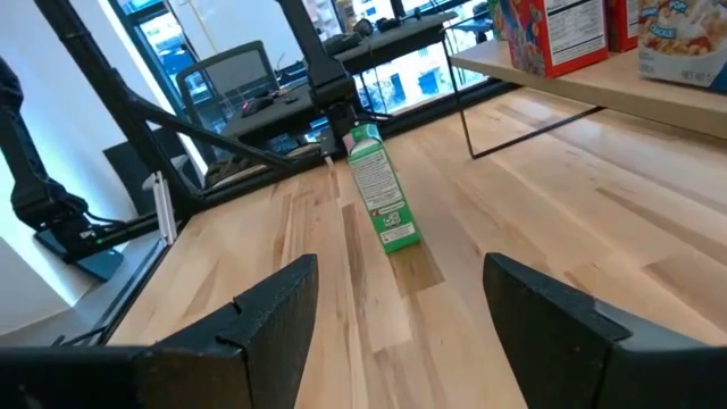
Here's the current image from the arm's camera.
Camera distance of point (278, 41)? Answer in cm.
Depth: 345.7 cm.

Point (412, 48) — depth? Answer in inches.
Depth: 42.6 in.

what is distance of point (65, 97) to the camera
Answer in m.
3.092 m.

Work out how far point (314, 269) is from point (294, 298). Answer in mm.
Approximately 15 mm.

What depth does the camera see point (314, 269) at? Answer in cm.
It's 9.8 cm away.

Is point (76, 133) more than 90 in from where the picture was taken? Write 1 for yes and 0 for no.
1

